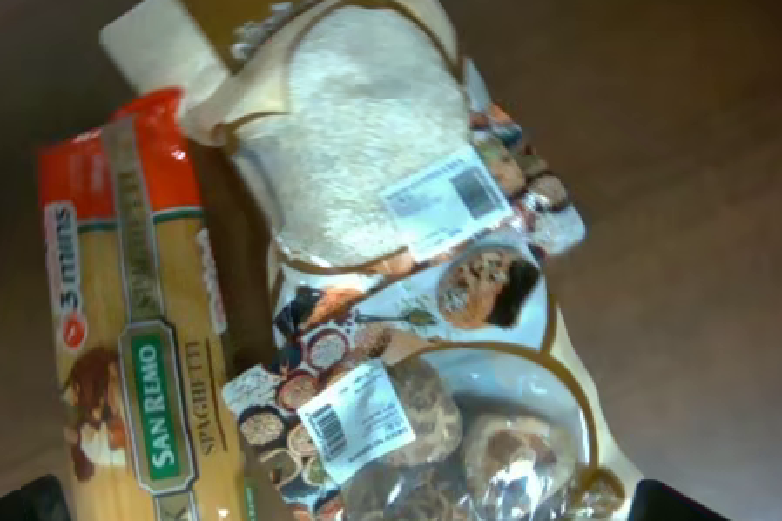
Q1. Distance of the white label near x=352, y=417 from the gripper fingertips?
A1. 157 millimetres away.

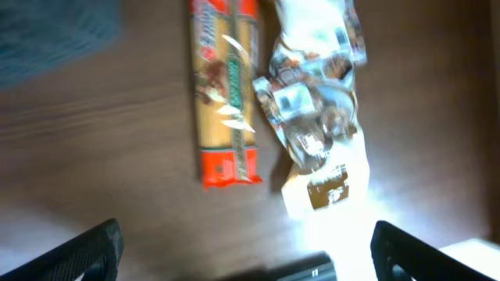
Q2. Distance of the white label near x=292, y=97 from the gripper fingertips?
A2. 301 millimetres away.

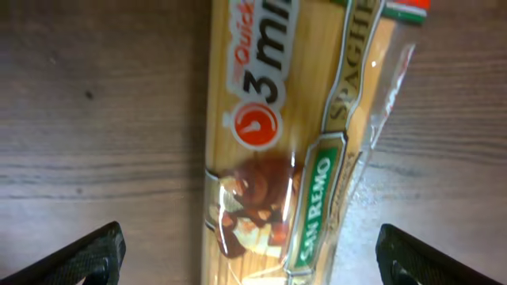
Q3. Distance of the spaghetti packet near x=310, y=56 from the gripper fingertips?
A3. 69 millimetres away.

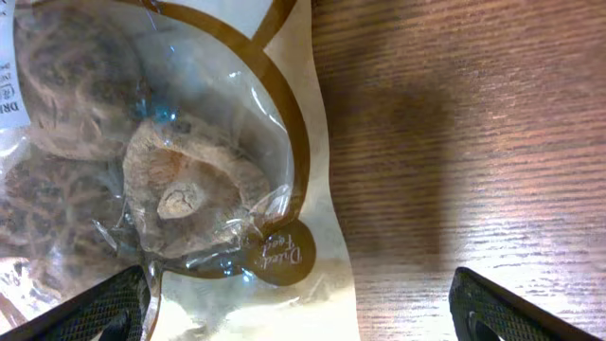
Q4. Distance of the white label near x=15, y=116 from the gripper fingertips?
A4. 92 millimetres away.

